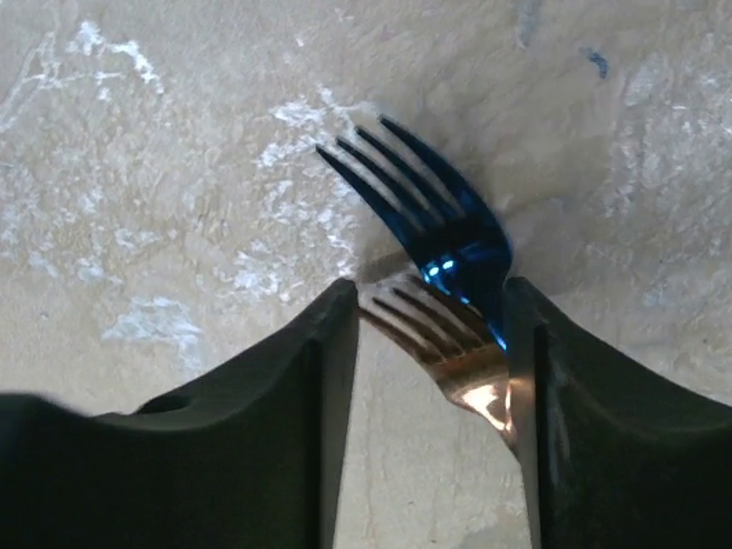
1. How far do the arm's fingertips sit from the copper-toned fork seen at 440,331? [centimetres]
1.1
